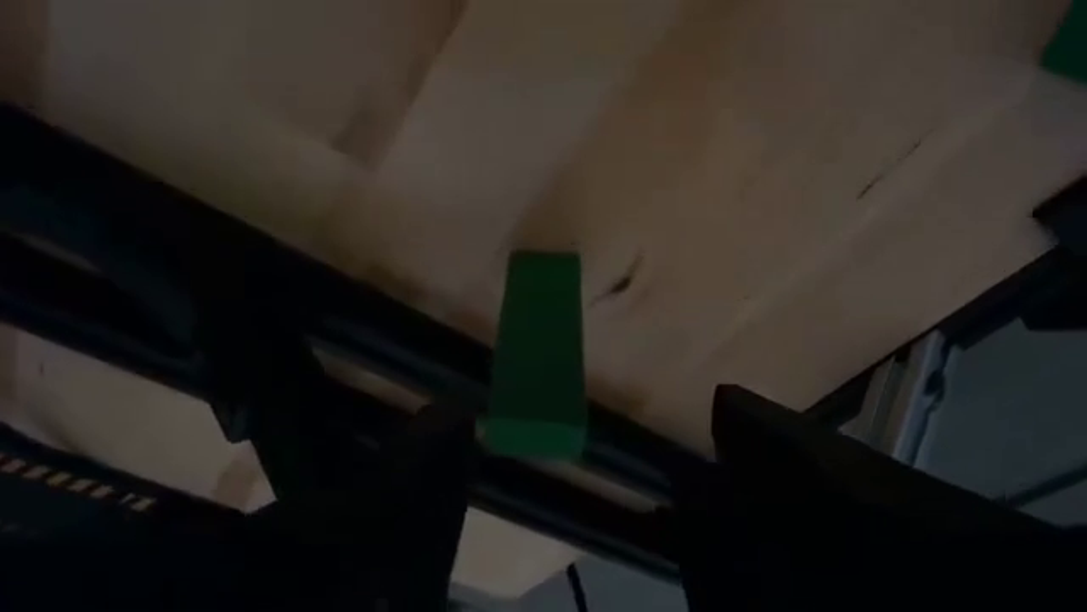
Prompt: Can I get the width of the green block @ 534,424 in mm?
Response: 24 millimetres

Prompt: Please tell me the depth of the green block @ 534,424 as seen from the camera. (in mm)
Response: 130 millimetres

